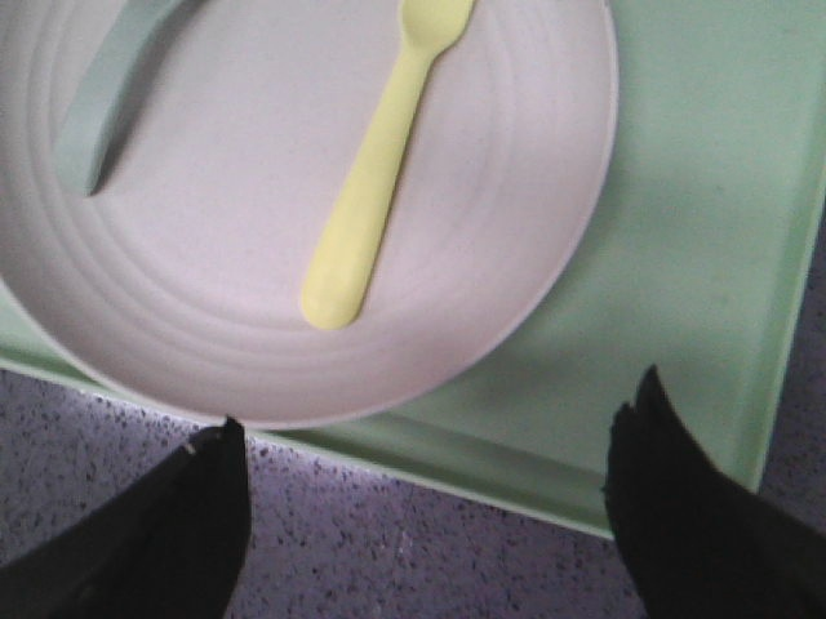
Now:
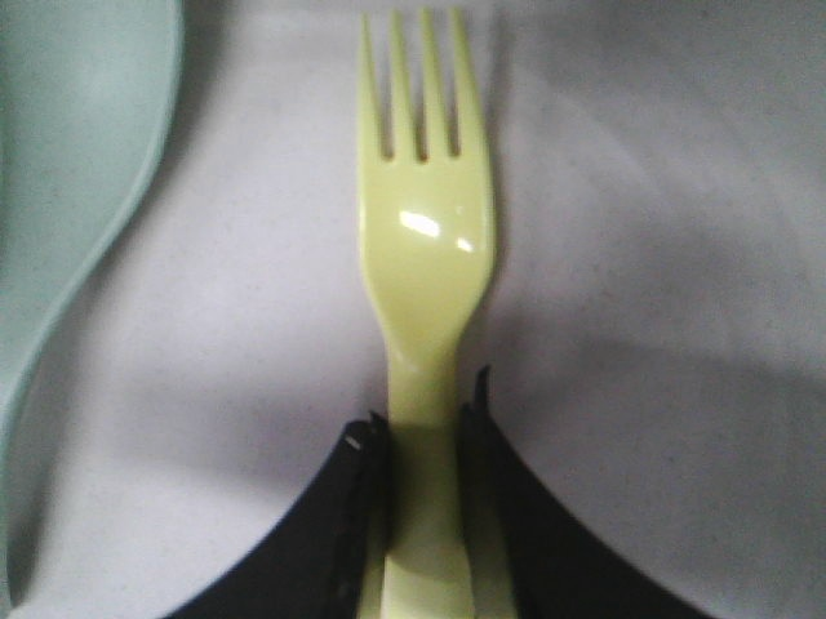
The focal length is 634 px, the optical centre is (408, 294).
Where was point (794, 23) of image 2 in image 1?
out of view
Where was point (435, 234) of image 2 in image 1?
out of view
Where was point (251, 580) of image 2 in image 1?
on the gripper
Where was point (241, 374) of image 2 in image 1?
[267, 74]
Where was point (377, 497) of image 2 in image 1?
on the gripper
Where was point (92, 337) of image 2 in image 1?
[189, 44]
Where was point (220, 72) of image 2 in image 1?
out of view
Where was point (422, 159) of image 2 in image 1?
out of view
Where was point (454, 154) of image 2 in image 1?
out of view
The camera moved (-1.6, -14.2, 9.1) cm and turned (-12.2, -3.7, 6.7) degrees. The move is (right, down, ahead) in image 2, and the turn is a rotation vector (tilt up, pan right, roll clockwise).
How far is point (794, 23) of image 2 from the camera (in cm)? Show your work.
Same point in image 1: out of view, so can't triangulate
Depth by eye ≈ 11.1 cm
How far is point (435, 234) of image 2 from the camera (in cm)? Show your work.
Same point in image 1: out of view, so can't triangulate
Depth by eye ≈ 11.2 cm
